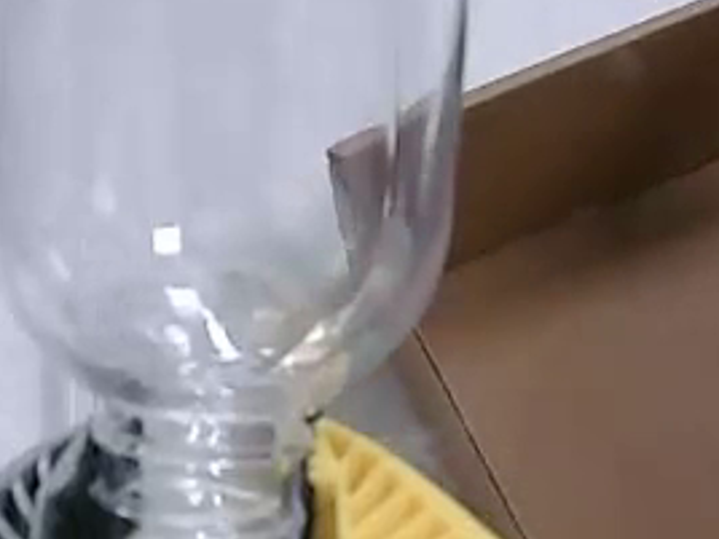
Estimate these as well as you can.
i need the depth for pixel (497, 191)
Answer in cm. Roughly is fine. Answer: 28 cm
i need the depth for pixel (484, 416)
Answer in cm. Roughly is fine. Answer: 27 cm
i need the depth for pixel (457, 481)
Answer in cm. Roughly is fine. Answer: 27 cm
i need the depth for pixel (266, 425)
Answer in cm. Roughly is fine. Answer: 12 cm
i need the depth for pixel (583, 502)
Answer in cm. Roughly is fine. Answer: 26 cm
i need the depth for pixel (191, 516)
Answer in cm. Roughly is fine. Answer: 12 cm
